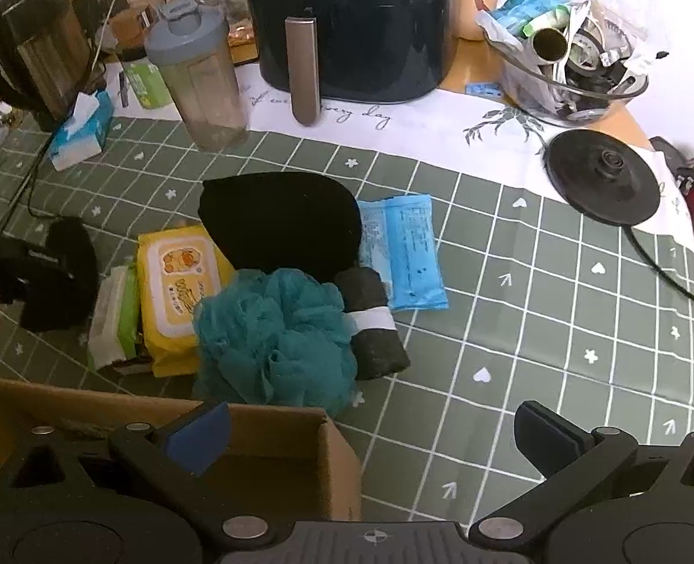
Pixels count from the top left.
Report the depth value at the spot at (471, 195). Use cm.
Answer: Somewhere near 44.2 centimetres.
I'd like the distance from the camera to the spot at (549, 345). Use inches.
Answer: Its depth is about 13.9 inches.
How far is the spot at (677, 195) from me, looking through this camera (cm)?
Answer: Close to 42.5 centimetres.
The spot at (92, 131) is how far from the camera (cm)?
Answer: Estimated at 51.8 centimetres.
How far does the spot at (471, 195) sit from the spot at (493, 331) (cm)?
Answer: About 15.6 centimetres, straight-line.
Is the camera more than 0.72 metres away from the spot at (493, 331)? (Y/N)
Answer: N
